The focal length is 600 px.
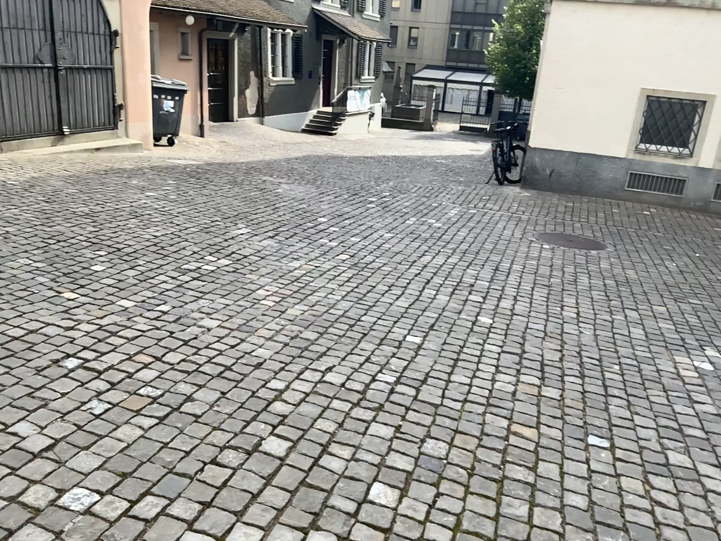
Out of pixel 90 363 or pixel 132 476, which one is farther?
pixel 90 363

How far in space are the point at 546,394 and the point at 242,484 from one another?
1683mm

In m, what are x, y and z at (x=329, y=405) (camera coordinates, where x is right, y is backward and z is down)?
(-0.11, -2.71, 0.61)

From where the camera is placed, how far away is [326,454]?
2.35 m

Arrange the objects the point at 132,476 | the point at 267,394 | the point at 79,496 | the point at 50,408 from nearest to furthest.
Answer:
the point at 79,496 < the point at 132,476 < the point at 50,408 < the point at 267,394

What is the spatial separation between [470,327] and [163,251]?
8.13ft

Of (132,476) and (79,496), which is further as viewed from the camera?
(132,476)

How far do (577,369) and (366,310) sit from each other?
1351 millimetres

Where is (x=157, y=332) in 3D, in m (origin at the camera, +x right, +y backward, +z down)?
(-1.06, -3.25, 0.33)

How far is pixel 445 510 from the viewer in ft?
6.99

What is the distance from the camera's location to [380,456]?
7.81ft

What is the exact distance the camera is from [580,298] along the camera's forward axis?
477 cm

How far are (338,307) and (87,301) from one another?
1.53 m

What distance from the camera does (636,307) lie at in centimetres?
473

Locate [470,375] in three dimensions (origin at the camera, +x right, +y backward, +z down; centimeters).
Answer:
(61, -319, 55)

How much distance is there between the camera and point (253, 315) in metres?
3.67

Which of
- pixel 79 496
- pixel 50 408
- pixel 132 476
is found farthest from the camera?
pixel 50 408

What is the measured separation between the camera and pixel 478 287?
4758mm

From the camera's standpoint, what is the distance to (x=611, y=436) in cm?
275

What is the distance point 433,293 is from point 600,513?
2410 mm

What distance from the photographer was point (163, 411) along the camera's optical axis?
2.50m

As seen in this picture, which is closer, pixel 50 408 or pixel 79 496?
pixel 79 496

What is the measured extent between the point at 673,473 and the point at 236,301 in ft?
8.44
